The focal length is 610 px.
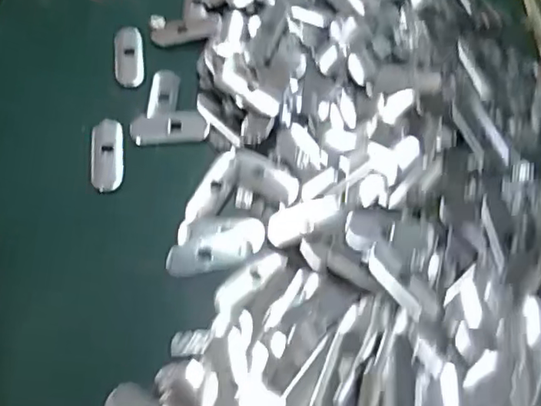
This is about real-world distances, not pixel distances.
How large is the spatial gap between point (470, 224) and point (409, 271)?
0.168 ft

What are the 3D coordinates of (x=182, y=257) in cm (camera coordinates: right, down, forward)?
(-5.1, 3.2, 35.4)

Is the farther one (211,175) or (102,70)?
(102,70)

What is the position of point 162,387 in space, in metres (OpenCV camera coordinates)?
(-0.056, 0.096, 0.314)

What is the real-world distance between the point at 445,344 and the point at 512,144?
0.151 m

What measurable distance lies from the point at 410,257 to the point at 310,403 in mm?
99

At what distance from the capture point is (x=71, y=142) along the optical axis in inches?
15.49

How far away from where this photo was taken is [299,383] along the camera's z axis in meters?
0.308

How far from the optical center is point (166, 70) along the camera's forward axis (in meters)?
0.423

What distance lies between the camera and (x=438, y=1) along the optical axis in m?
0.454

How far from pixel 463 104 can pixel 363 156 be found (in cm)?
8.2

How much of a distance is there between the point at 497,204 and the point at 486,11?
170 millimetres

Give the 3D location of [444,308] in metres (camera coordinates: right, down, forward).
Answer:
(0.093, 0.057, 0.334)

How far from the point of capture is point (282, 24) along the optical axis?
0.411m

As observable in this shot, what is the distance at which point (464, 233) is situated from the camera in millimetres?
360

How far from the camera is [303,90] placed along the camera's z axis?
1.300 feet

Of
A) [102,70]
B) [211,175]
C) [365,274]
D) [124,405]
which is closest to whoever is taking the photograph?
[124,405]

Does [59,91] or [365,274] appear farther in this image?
[59,91]

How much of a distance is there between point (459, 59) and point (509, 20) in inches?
2.65

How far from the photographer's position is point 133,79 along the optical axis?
415 mm

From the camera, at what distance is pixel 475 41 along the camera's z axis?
443 millimetres

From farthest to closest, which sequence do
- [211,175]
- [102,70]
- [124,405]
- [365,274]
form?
[102,70]
[211,175]
[365,274]
[124,405]

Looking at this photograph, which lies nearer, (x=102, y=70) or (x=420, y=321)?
(x=420, y=321)
